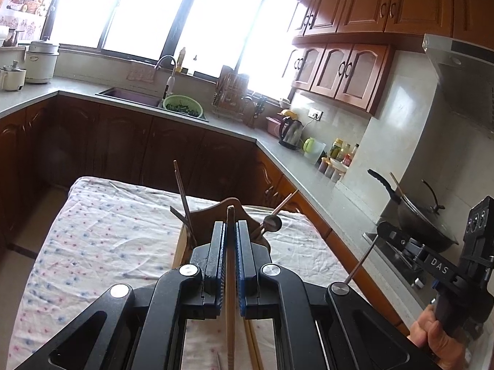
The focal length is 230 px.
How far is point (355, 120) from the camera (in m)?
1.38
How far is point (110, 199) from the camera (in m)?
0.52
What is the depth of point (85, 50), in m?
1.55
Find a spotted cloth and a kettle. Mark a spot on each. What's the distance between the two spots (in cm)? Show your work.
Spotted cloth: at (114, 232), depth ≈ 43.1 cm
Kettle: at (290, 129), depth ≈ 164.0 cm
Difference in the image plane ≈ 84.6 cm
Depth difference = 164.0 - 43.1 = 120.9 cm
Total distance = √(difference in the image plane² + depth difference²) = √(84.6² + 120.9²) = 147.6 cm
